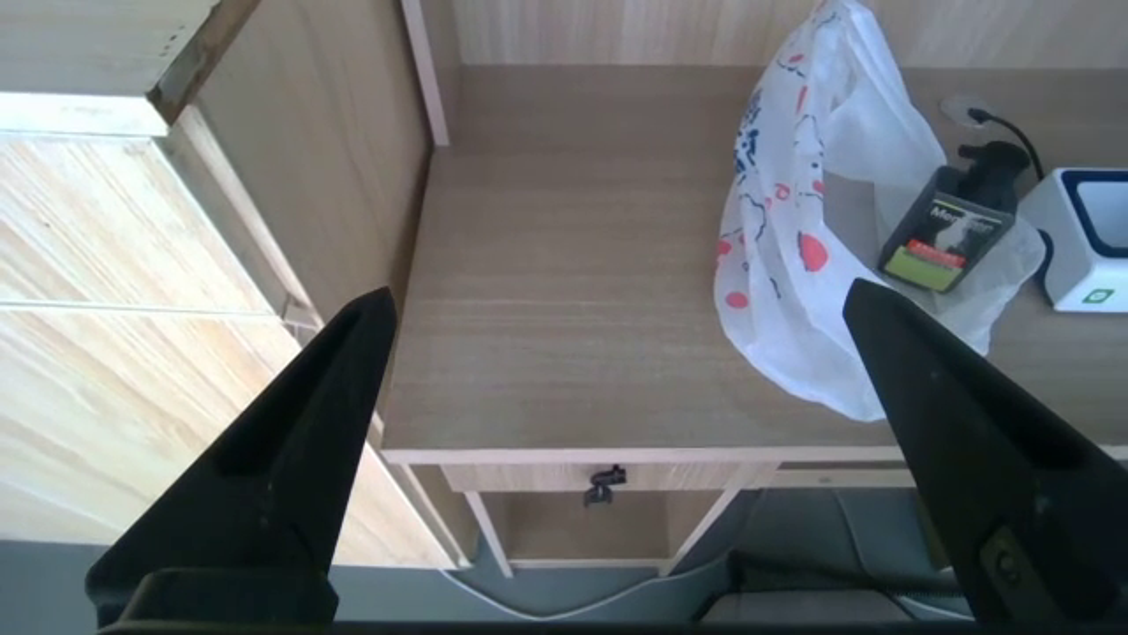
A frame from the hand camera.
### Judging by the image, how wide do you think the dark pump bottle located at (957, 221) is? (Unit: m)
approximately 0.064 meters

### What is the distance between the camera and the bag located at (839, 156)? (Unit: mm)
approximately 553 millimeters

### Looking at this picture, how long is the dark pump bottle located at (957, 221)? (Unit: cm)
approximately 12.8 centimeters

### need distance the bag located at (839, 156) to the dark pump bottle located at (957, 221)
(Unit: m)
approximately 0.145 meters

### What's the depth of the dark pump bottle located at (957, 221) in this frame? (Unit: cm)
approximately 43.9 centimeters

